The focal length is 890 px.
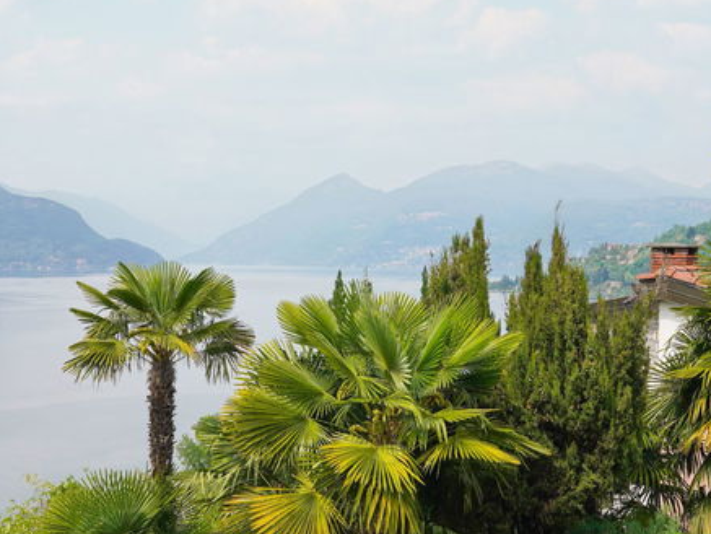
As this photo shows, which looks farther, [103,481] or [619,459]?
[103,481]

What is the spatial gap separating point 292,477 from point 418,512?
5.15 ft

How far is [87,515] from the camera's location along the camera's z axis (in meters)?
11.8

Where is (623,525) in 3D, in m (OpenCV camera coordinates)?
(3.04, 2.94, 9.84)

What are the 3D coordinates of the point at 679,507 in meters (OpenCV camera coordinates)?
(3.99, 2.97, 10.63)

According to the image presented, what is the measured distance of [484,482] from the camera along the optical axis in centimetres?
940

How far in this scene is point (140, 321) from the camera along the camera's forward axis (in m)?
13.9

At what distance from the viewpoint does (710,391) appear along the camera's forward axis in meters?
10.2

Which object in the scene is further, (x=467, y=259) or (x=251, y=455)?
(x=467, y=259)

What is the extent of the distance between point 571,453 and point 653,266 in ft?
29.4

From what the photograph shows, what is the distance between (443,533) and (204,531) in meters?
4.61

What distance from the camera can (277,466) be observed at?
356 inches

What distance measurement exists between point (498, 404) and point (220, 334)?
5.66 metres

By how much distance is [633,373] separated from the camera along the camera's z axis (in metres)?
9.87

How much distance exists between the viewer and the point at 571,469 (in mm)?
9484

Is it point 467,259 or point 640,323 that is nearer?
point 640,323

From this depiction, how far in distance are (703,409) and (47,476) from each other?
5226 cm

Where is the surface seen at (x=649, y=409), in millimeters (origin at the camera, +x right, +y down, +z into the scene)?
(3683, 1789, 10839)

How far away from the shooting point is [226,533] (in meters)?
9.26

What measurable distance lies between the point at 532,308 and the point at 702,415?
245cm

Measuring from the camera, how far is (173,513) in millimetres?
12483
